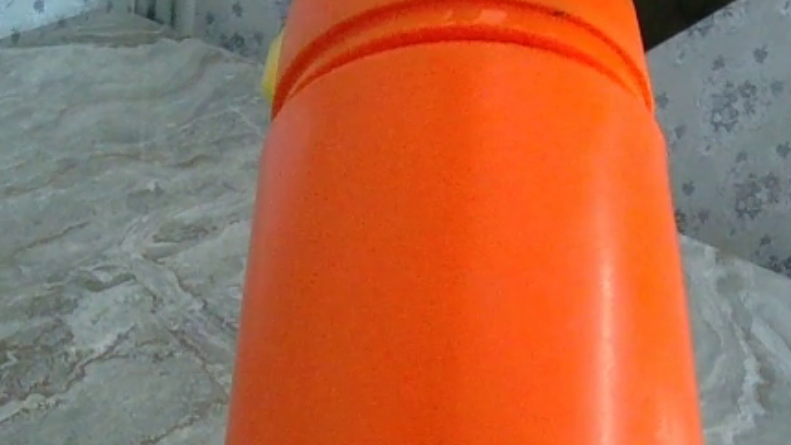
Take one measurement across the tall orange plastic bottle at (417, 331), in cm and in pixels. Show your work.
True size ~ 4.6 cm
Opposite edges: (241, 331), (688, 331)
Apparent size = 688 - 241 = 447 px
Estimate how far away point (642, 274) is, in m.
0.072
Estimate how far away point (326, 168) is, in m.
0.071
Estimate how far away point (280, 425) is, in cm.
6.4
